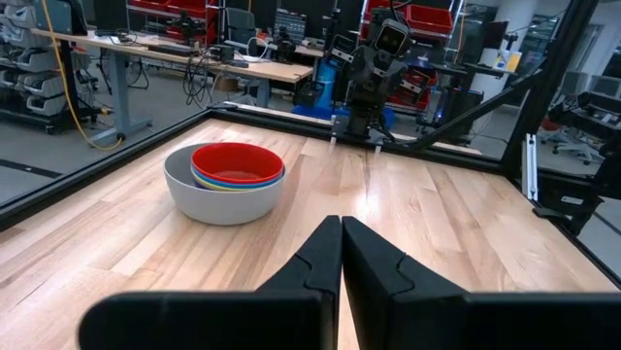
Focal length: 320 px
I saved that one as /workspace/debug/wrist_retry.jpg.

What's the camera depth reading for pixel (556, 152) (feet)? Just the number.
13.0

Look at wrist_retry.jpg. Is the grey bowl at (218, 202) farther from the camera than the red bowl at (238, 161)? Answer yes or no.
No

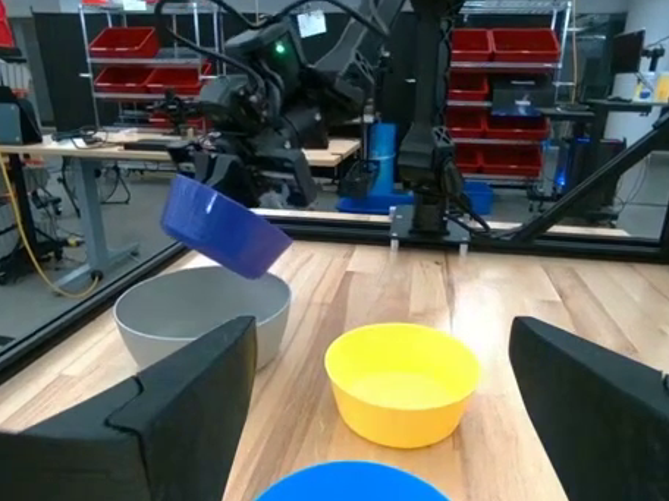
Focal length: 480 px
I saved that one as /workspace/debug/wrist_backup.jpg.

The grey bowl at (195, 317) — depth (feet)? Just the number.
1.6

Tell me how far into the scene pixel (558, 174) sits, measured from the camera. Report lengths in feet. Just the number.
11.8

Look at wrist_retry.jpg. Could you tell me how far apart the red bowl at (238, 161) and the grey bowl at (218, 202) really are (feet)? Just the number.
0.4

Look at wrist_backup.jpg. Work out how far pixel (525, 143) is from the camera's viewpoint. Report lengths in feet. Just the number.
12.1

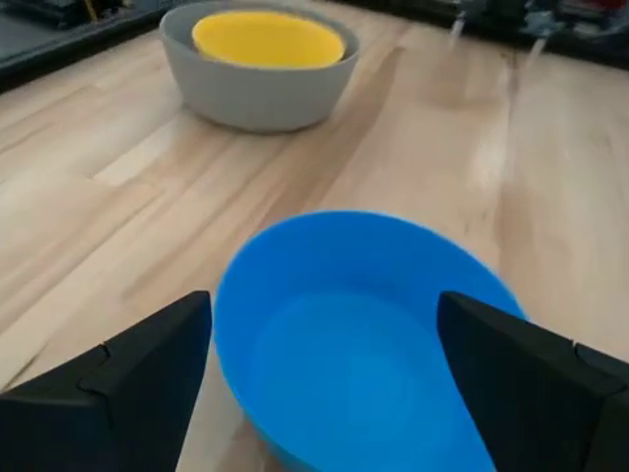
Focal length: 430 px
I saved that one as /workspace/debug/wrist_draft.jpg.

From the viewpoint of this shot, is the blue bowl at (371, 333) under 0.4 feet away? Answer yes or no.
No

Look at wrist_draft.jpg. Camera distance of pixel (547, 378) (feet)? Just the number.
0.2

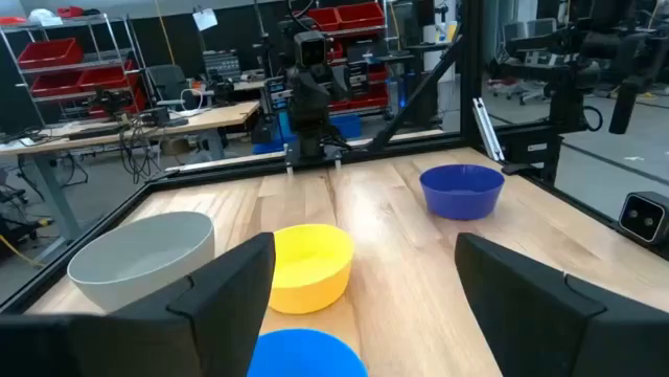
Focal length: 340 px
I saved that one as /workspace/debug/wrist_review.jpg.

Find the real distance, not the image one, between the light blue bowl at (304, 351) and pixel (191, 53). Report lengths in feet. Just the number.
13.6

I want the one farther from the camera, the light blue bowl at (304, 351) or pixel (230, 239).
pixel (230, 239)

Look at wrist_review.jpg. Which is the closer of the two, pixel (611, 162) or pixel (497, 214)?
pixel (497, 214)

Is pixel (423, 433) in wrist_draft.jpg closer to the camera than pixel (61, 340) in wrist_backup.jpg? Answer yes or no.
Yes

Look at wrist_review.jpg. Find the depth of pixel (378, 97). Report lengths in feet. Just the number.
12.5

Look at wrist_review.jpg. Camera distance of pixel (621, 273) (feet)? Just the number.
1.1

